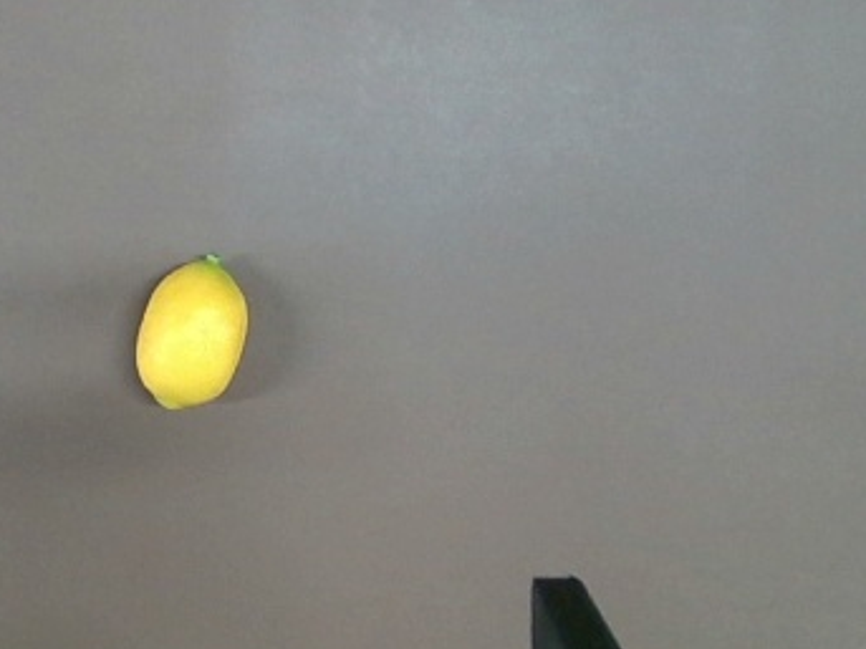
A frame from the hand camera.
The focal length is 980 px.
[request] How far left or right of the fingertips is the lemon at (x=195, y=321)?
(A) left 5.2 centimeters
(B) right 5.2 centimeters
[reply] A
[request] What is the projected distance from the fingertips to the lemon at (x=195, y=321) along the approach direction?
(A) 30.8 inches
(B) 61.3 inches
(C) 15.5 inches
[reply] C
